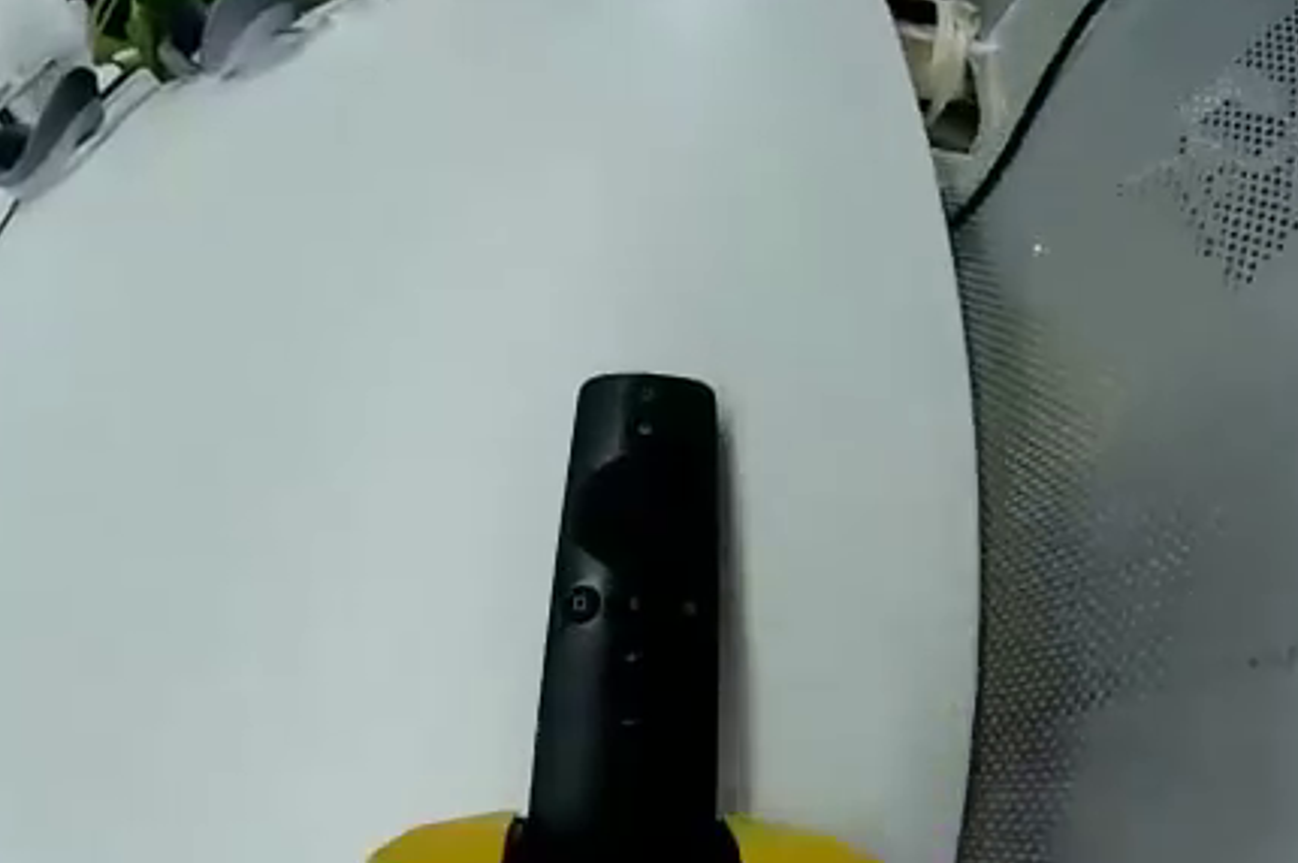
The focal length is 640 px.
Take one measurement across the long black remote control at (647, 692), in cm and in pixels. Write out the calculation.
Real size ≈ 3.3 cm
Edges: (542, 688), (717, 695)
Size in the image = sqrt((717 - 542)^2 + (695 - 688)^2) = 175 px
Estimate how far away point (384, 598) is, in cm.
16.5
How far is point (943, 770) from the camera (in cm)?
13.4
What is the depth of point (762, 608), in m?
0.156
